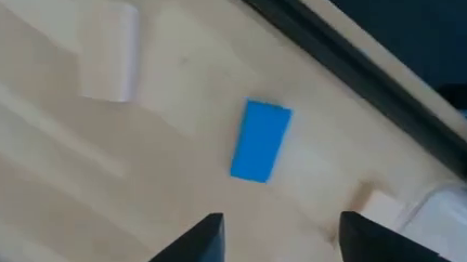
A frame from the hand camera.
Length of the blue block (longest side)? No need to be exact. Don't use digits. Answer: six centimetres
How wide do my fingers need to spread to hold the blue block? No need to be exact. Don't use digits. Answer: three centimetres
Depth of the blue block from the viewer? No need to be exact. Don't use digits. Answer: twenty-six centimetres
